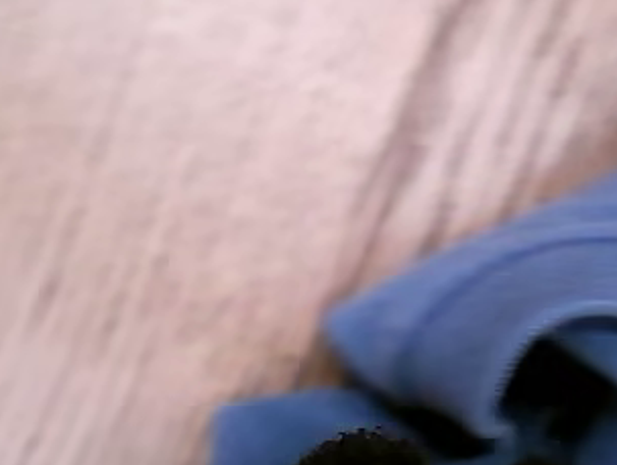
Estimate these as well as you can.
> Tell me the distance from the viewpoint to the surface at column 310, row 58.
14.6 centimetres
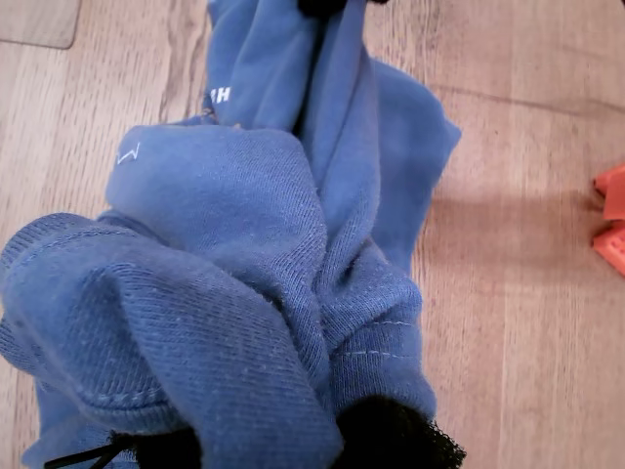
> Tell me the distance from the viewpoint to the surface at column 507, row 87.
29.0 centimetres
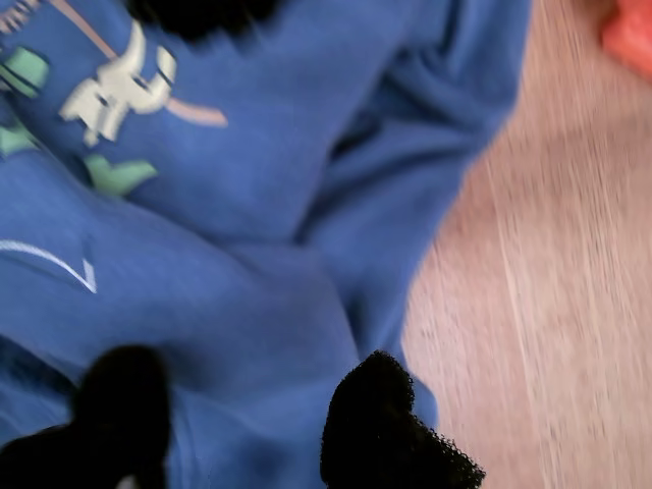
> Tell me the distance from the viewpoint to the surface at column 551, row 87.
21.6 centimetres
